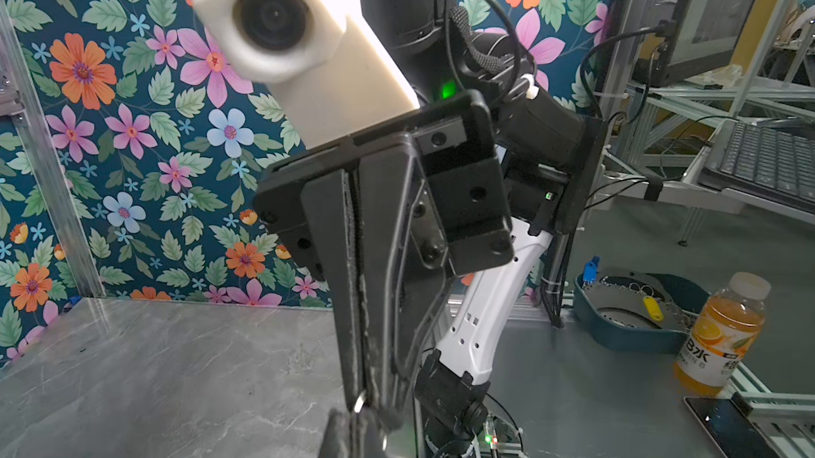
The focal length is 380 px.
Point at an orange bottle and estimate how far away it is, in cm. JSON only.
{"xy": [728, 325], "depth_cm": 56.4}
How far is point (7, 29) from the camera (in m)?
0.65
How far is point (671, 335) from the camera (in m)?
0.66
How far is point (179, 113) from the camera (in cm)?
69.9
